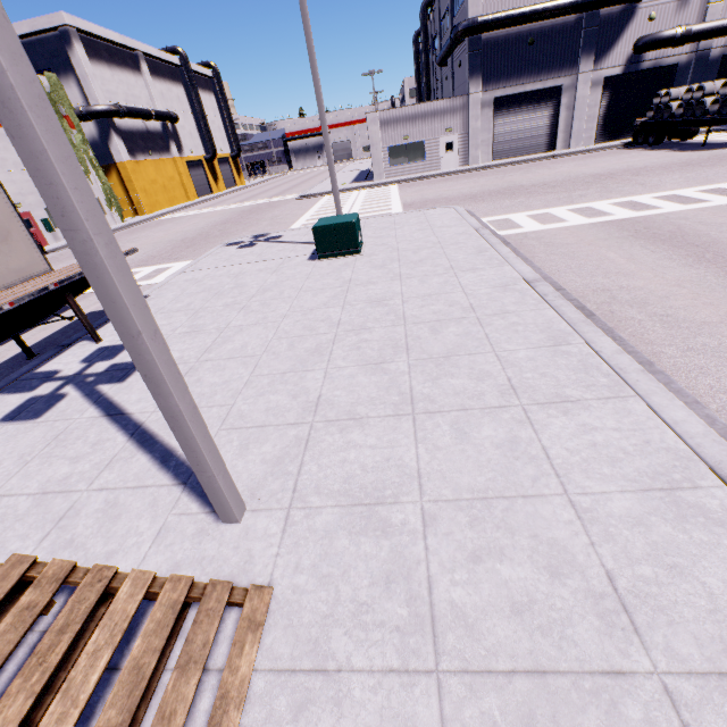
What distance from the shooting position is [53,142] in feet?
6.20

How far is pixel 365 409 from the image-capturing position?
459 centimetres

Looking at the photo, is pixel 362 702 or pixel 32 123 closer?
pixel 32 123

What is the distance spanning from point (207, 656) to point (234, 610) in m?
0.39

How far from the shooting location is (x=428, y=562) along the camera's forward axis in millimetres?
2830

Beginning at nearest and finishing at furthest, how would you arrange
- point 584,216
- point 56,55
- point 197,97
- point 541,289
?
point 541,289 → point 584,216 → point 56,55 → point 197,97

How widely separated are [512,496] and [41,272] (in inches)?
528

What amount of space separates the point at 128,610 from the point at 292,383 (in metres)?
3.25

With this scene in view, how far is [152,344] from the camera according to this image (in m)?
2.47

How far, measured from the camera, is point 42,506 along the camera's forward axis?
4.02 metres

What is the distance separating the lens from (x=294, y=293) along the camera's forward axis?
894 centimetres

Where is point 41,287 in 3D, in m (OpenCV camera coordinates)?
(-6.18, -1.45, 6.98)

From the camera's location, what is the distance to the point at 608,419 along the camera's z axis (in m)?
3.82

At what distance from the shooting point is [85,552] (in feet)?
11.2

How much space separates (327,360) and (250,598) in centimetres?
360

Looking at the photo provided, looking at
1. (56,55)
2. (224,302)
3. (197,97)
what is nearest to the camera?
(224,302)

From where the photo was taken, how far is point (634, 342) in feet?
17.8

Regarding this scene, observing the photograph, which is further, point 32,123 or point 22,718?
point 22,718

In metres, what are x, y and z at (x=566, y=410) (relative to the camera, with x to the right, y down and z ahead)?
(2.25, 0.52, 4.03)

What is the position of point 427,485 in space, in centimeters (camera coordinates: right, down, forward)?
(61, 116, 345)

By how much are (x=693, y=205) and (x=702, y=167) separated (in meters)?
7.79

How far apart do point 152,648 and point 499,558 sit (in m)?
2.47

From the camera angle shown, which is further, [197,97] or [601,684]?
[197,97]
